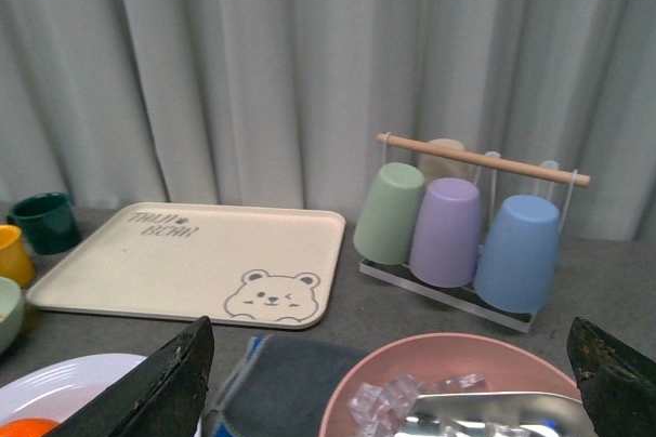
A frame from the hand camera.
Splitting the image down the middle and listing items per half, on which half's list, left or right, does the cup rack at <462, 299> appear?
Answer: right
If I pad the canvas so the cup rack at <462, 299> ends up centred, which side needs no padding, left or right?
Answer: left
